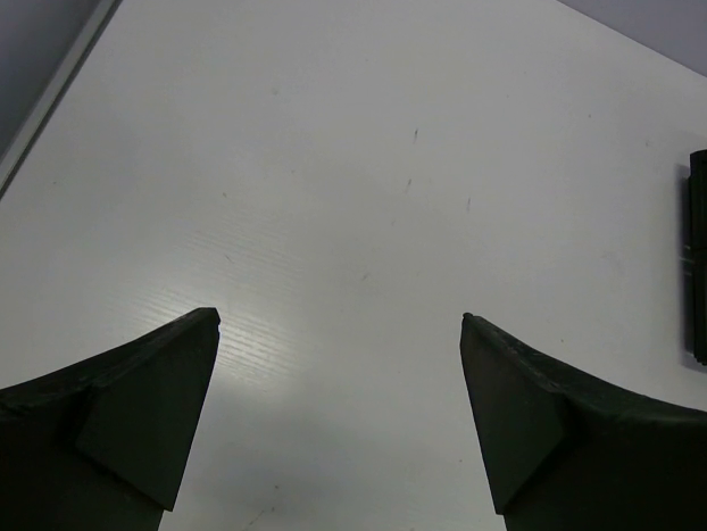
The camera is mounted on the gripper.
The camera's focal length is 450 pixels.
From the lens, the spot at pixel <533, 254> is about 44.4cm away.
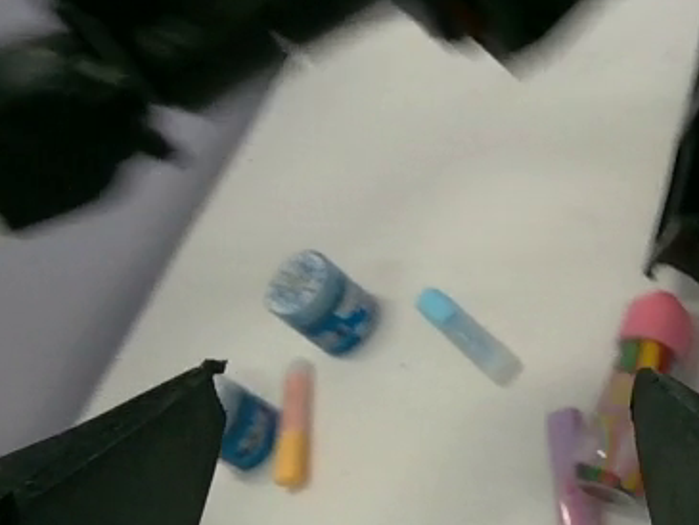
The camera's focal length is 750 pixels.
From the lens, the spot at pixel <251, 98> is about 107.5cm away.
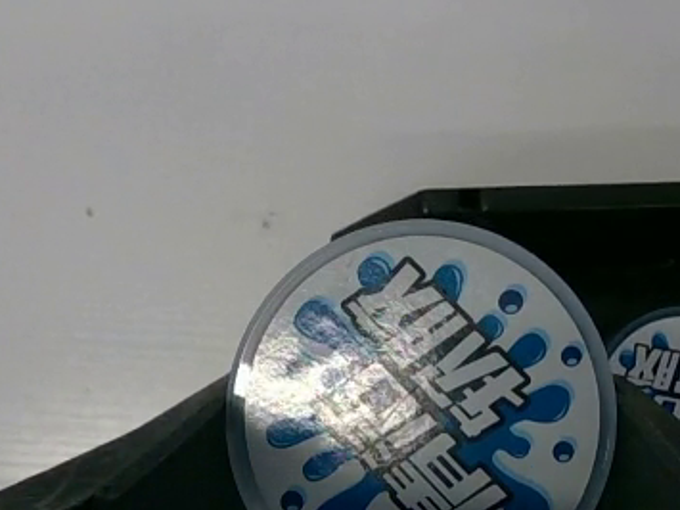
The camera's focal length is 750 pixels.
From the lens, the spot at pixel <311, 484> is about 11.9cm away.
